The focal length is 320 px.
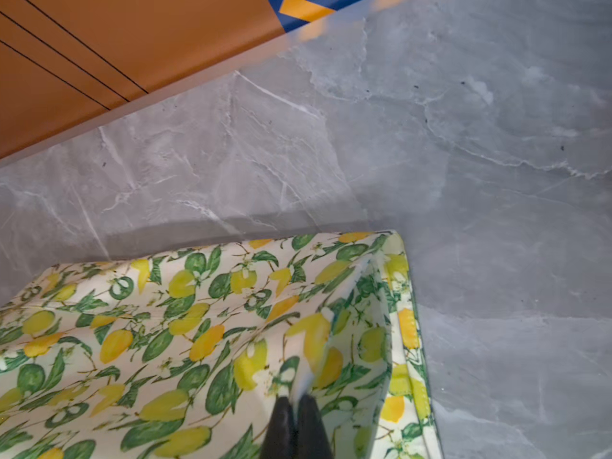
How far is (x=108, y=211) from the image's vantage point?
1.191 ft

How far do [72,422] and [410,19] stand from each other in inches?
13.63

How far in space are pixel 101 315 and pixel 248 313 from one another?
0.14 m

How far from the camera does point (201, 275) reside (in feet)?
0.83

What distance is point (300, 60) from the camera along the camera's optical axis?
30.3 centimetres

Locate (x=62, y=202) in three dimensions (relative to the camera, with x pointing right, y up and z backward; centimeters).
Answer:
(-31.0, 3.2, -40.0)

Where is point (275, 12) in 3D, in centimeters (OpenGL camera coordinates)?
(-3.2, 20.5, -32.3)

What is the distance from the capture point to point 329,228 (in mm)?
254

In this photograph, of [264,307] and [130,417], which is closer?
[130,417]

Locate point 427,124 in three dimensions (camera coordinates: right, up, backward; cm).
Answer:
(9.0, 7.3, -24.2)

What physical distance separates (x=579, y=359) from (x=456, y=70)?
0.627 feet

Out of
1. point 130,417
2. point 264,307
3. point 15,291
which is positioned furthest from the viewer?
point 15,291

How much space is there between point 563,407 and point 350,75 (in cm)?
25.7

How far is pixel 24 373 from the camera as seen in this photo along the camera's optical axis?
216 millimetres

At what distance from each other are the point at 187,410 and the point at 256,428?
0.04m

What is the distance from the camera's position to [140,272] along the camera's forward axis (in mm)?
275

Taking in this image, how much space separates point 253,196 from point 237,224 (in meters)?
0.03

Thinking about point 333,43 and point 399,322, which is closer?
point 399,322

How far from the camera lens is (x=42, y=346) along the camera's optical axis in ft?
0.74

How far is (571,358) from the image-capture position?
0.18m

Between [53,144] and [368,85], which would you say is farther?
[53,144]

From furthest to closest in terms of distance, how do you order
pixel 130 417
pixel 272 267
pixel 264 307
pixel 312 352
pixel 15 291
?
pixel 15 291
pixel 272 267
pixel 264 307
pixel 130 417
pixel 312 352

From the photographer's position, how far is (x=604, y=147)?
0.648ft
